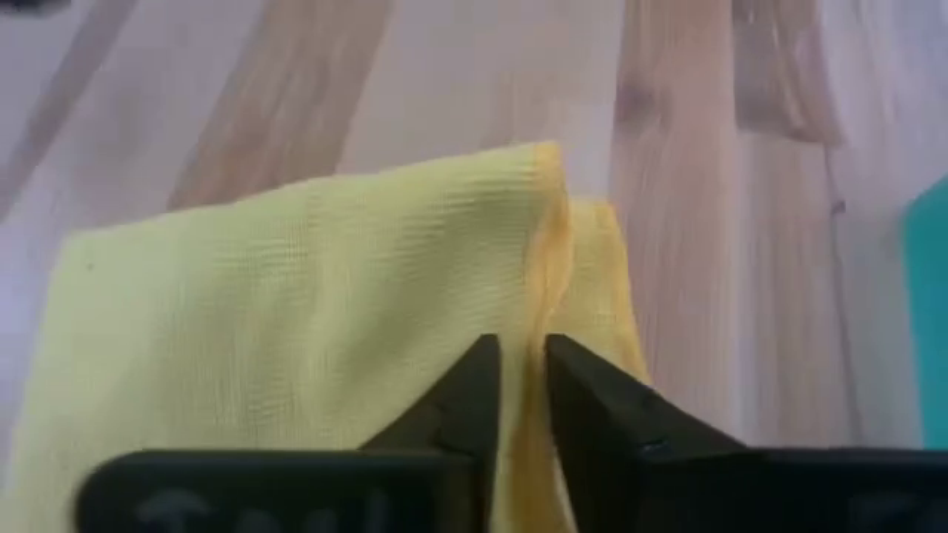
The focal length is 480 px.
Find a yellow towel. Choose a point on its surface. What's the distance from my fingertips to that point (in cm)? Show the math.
Where the fingertips would meet: pixel (521, 351), depth ≈ 10.9 cm
Yellow towel: pixel (261, 319), depth ≈ 11.7 cm
Ahead = object depth − fingertip depth = 11.7 − 10.9 = 0.8 cm
Right of the fingertips ≈ -6.2 cm
Down from the fingertips ≈ -0.6 cm
Total distance = √(ahead² + right² + down²) = √(0.8² + (-6.2)² + (-0.6)²) = 6.3 cm
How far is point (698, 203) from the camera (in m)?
0.15
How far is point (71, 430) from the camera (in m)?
0.11
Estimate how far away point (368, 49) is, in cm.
17.1
